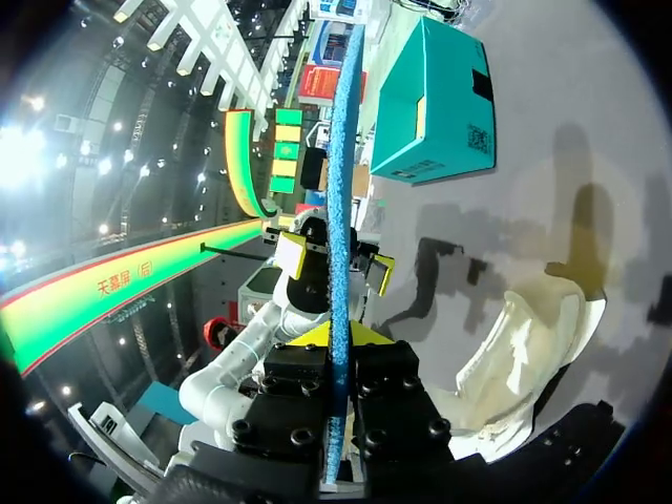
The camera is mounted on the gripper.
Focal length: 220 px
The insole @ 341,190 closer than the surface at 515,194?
Yes
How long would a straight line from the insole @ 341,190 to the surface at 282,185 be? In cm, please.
It's about 779.8 cm.
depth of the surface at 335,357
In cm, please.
7.9 cm, roughly.
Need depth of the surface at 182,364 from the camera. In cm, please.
About 505.4 cm from the camera.
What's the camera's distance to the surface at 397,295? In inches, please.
About 25.8 in.
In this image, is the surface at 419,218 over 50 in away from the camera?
No
